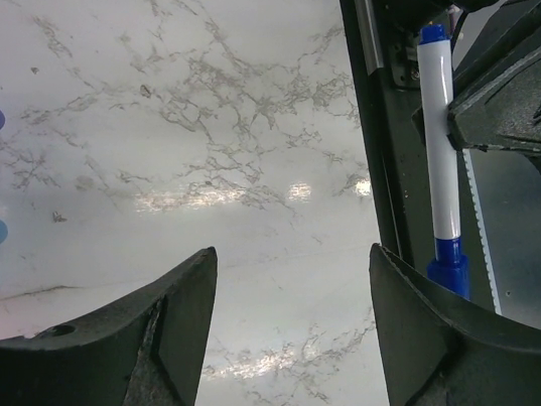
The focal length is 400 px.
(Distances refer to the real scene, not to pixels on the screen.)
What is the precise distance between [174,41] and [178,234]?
0.179m

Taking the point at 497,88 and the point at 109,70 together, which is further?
the point at 109,70

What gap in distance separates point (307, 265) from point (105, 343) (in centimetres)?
32.3

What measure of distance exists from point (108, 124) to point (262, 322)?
0.704 ft

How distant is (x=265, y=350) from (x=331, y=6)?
38.3cm

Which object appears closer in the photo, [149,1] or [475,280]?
[149,1]

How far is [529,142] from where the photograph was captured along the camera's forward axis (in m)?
0.132

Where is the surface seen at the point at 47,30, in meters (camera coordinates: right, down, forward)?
(-0.180, -0.140, 0.331)

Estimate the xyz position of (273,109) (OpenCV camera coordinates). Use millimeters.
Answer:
(4, -94, 400)

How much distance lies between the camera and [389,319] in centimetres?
11.6

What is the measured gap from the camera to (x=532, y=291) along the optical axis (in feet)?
1.634

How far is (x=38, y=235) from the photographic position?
0.987 ft

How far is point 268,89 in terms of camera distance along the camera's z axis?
402 mm

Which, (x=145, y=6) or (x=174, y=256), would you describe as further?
(x=145, y=6)

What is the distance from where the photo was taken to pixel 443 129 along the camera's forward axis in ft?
0.412

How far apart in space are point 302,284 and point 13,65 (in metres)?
0.299

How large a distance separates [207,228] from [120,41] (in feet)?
0.587

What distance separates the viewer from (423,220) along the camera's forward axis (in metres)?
0.447

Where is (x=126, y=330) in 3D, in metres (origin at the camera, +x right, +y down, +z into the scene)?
(-0.027, 0.024, 0.077)

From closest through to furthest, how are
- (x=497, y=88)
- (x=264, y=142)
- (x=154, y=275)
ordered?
(x=497, y=88)
(x=154, y=275)
(x=264, y=142)

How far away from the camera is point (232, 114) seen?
1.251 ft

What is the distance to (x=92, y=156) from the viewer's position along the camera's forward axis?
32.5 cm

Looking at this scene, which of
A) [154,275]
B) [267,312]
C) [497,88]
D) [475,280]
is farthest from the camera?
[475,280]
